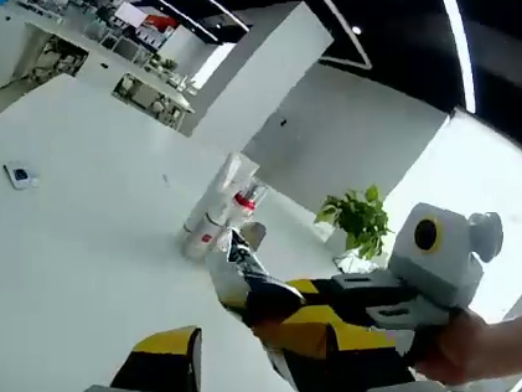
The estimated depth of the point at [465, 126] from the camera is 2.20m.
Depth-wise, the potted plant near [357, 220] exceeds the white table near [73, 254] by 0.91m.
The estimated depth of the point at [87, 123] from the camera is 0.54m.
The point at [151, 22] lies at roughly 4.57m from the camera.
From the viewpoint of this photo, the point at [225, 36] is 4.90m away.
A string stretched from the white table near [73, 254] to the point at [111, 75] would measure 2.21m.
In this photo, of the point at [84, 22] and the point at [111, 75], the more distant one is the point at [84, 22].
